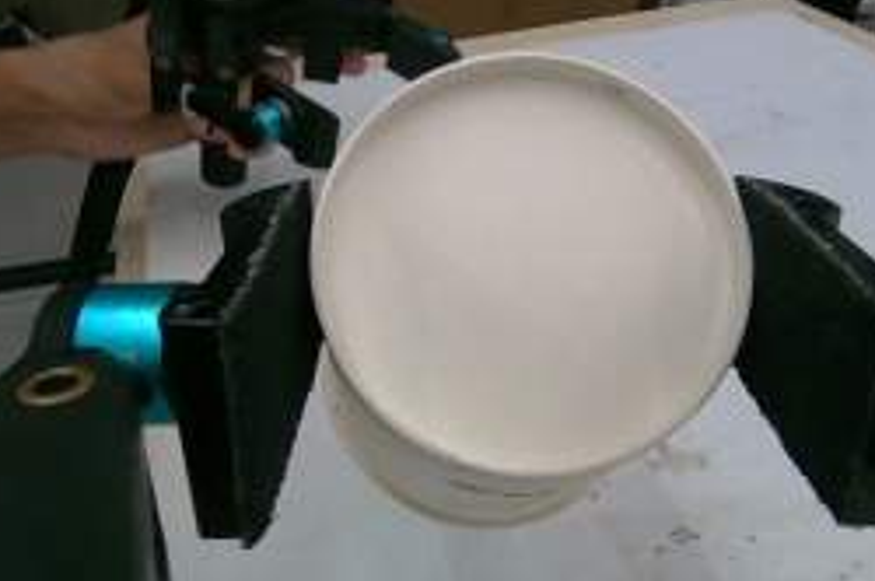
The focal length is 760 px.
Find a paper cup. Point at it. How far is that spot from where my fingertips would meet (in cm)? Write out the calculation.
Where the fingertips would meet: at (520, 337), depth ≈ 11.2 cm
Paper cup: at (530, 239), depth ≈ 10.1 cm
Ahead = object depth − fingertip depth = 10.1 − 11.2 = -1.1 cm
Right of the fingertips ≈ 0.0 cm
Down from the fingertips ≈ -1.4 cm
Straight-line distance = √(ahead² + right² + down²) = √((-1.1)² + 0.0² + (-1.4)²) = 1.8 cm
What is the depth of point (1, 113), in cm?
34.3
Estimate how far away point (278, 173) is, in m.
0.437
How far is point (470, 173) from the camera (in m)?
0.103
